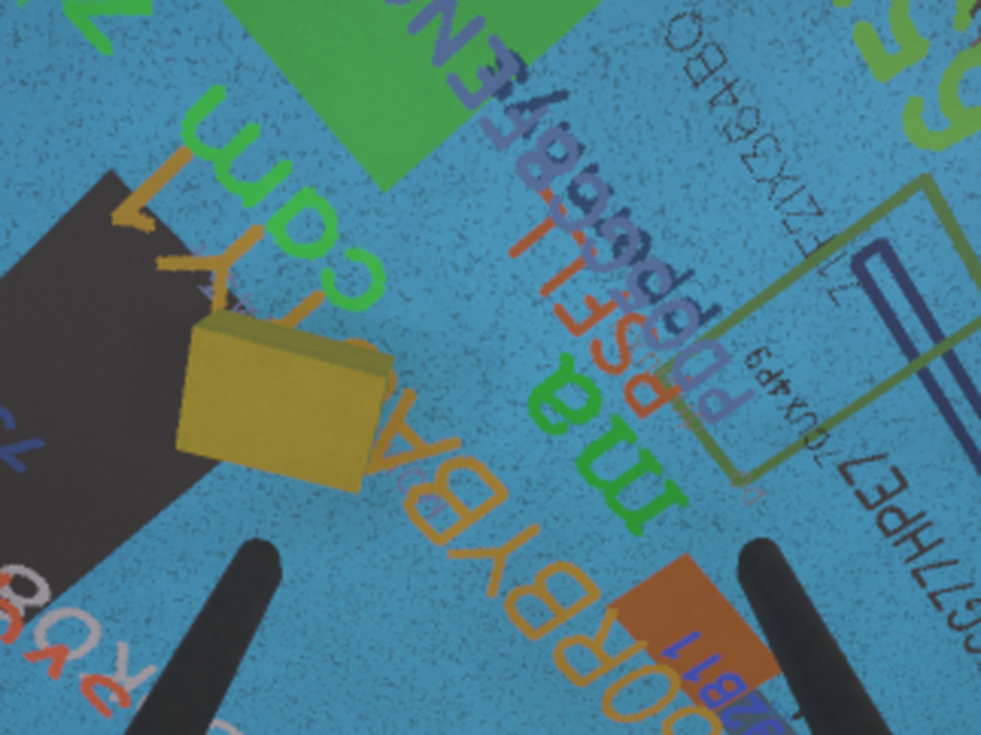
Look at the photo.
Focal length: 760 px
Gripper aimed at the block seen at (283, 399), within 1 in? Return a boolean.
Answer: False
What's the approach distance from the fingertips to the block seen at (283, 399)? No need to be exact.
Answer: Around 0.04 m to go.
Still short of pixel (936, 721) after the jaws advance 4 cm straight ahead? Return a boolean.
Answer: True
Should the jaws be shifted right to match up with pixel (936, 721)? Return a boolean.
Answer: True
